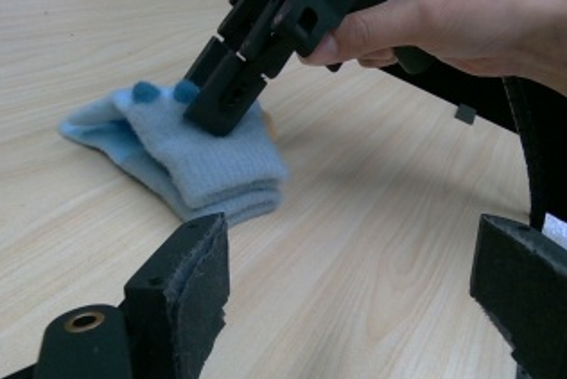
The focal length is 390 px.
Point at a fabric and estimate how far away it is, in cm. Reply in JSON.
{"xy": [212, 175], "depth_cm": 19.5}
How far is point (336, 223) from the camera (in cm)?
23.8
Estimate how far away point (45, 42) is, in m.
0.304
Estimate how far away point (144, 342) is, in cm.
6.8
